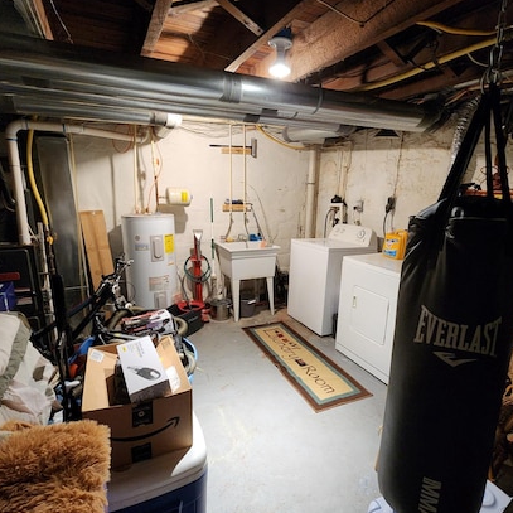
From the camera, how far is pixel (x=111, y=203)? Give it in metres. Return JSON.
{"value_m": 3.540}

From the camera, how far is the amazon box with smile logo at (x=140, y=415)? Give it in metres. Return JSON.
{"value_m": 1.426}

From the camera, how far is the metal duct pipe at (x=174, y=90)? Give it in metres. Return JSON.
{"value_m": 1.842}

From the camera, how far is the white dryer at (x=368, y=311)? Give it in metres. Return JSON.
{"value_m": 2.844}

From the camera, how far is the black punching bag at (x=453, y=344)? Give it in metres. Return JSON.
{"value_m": 0.988}

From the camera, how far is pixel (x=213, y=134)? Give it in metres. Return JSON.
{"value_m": 3.800}

